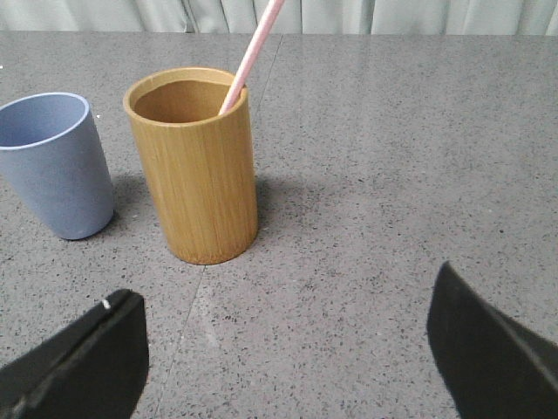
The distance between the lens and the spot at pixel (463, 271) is 32.9 cm.
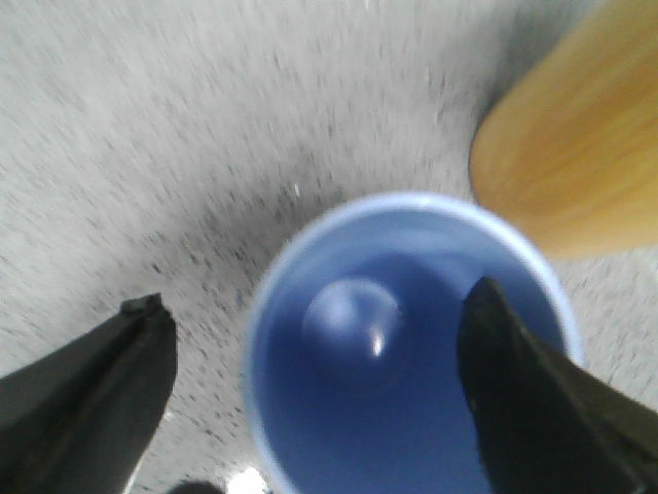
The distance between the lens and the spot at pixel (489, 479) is 9.7 cm.
